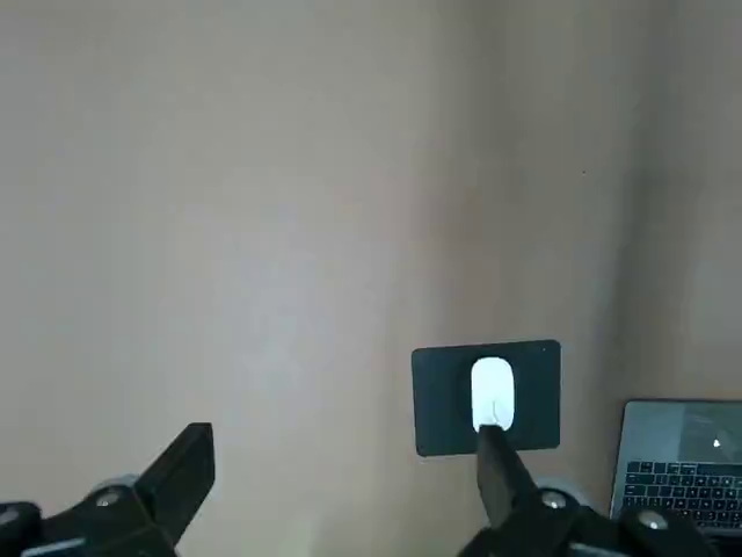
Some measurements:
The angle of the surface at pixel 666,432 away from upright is 90°.
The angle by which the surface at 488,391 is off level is 1°.
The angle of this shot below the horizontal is 82°.
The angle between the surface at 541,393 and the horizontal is 0°.
